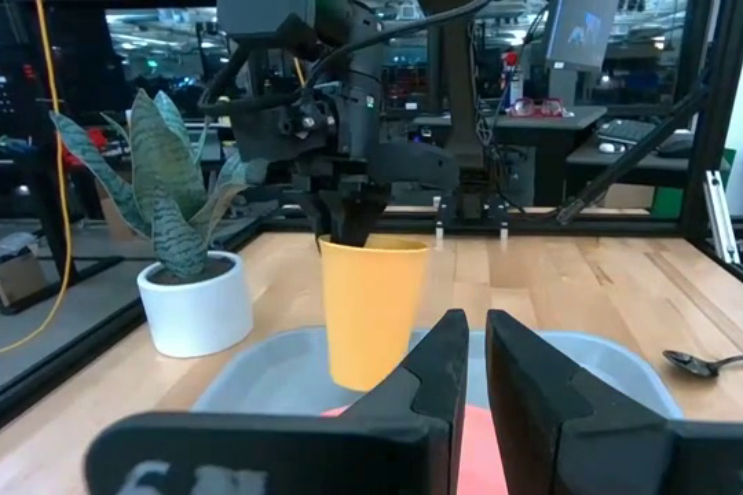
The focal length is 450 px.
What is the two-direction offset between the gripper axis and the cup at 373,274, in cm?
left by 5, down by 6
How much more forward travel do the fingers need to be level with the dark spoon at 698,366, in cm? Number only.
24
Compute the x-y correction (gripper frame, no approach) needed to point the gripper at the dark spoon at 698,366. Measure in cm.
right by 23, down by 18
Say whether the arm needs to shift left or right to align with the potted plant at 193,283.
left
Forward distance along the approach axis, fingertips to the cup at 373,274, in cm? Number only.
18
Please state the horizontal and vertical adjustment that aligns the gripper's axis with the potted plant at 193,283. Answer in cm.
left by 25, down by 12
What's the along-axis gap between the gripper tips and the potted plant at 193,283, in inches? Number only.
12
